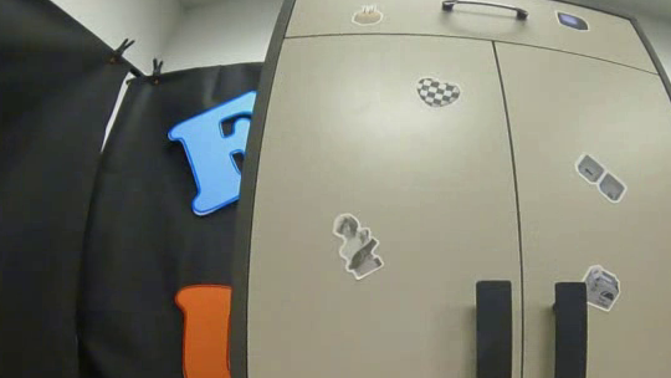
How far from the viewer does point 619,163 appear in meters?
0.33

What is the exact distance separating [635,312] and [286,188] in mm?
354

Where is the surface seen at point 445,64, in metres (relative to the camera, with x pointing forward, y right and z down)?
(0.406, 0.111, -0.160)

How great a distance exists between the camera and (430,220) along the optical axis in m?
0.33

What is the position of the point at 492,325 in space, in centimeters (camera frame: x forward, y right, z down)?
(26.2, 11.7, 11.2)

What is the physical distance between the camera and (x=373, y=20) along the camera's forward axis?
447mm

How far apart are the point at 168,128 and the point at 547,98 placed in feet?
2.68

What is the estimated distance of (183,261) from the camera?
0.76 meters

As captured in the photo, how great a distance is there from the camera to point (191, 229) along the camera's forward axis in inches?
31.01

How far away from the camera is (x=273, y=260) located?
1.076 feet

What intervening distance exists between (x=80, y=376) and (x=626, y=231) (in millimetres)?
951

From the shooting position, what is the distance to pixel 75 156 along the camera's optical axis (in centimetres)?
72.9

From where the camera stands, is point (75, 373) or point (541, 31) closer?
point (541, 31)

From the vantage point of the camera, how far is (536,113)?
36.4 centimetres

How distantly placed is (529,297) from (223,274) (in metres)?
0.60

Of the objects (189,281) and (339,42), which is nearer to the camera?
(339,42)

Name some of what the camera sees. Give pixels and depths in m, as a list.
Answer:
- shoe cabinet [475, 331]: 0.289 m
